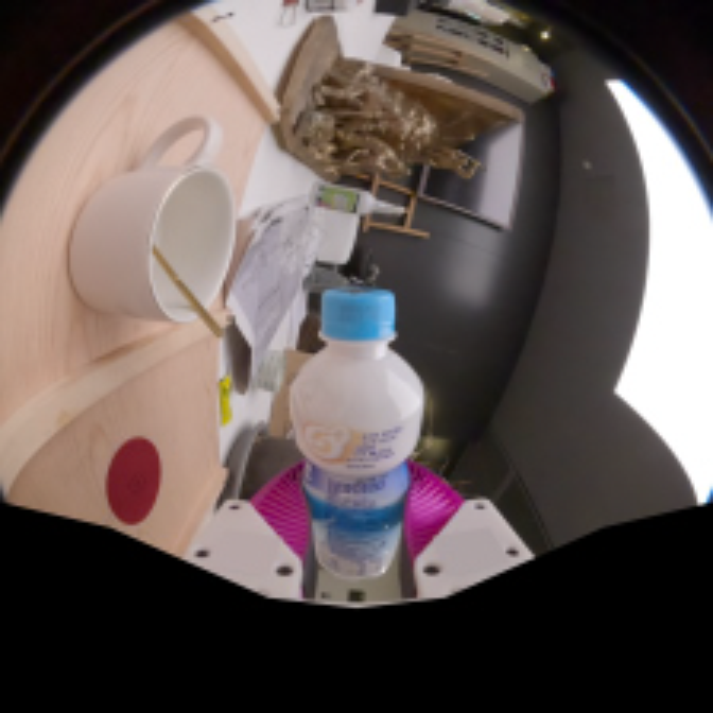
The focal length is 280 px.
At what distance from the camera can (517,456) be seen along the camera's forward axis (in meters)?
2.173

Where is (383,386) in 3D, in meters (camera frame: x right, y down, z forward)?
(0.009, 0.011, 0.097)

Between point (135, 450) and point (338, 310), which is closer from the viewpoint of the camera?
point (338, 310)

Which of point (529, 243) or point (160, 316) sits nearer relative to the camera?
point (160, 316)

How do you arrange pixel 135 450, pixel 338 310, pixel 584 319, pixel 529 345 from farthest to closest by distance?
1. pixel 529 345
2. pixel 584 319
3. pixel 135 450
4. pixel 338 310

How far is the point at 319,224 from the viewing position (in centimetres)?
74.2

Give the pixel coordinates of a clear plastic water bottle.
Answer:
(354, 421)

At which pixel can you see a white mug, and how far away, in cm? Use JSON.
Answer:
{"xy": [148, 230], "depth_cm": 7.6}

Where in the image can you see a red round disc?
[135,482]

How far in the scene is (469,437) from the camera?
3020 mm

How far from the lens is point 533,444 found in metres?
2.009

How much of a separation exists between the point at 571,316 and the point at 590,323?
10.27 inches

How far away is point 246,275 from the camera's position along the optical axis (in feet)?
1.197

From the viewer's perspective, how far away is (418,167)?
76.62 inches

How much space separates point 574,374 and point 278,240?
7.449 ft

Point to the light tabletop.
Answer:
(97,367)

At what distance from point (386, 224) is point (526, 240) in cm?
140.1

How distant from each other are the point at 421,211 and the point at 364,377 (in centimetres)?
243.7

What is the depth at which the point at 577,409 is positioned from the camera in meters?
1.573

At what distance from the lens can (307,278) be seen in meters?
0.812

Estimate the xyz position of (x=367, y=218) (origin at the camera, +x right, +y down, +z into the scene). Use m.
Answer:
(0.077, -1.121, 2.087)
